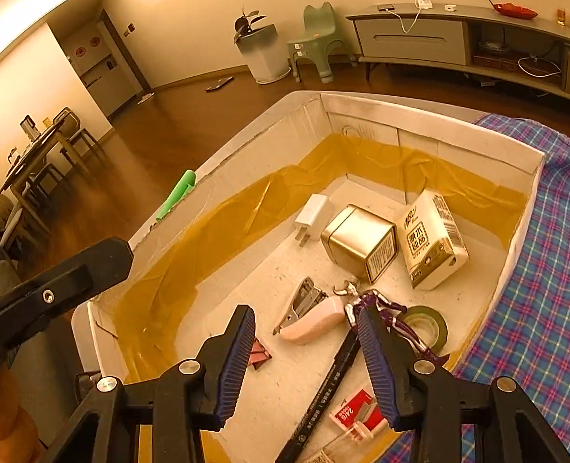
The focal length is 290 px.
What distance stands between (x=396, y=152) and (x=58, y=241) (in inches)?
111.15

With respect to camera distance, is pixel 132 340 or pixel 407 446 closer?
pixel 407 446

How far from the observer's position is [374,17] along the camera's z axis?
111.6 centimetres

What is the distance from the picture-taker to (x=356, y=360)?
212mm

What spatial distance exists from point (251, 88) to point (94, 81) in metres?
3.560

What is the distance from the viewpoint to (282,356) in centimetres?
23.7

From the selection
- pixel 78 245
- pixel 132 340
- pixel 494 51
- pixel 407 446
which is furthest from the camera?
pixel 78 245

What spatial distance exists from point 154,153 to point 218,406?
7.886 feet

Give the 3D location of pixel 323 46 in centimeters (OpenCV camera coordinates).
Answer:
(22.5, -118.5, 155.8)

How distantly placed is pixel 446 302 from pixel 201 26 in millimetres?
3224

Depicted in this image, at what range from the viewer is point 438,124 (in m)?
0.186

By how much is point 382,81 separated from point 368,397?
173.0 centimetres

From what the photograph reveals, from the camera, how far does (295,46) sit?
1632mm

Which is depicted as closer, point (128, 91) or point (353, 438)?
point (353, 438)

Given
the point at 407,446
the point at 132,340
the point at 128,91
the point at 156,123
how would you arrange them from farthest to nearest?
the point at 128,91, the point at 156,123, the point at 132,340, the point at 407,446

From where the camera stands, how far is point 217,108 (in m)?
2.187

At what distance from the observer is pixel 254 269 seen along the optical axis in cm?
30.8

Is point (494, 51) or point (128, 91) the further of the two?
point (128, 91)

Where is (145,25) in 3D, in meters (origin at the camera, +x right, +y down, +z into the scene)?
(-1.937, -2.762, 2.794)

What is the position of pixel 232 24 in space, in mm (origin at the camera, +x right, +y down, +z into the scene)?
(-517, -1883, 2106)

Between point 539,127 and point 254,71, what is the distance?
2.215 meters

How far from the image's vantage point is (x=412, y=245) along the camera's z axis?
0.227 m

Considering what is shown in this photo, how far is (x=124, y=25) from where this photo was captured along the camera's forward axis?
120.13 inches
